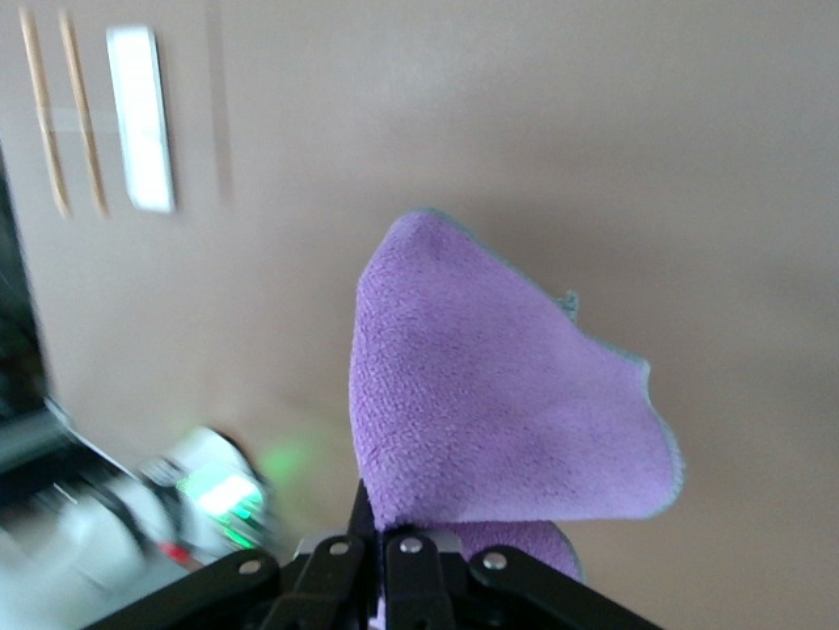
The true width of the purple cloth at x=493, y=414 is 0.094m.
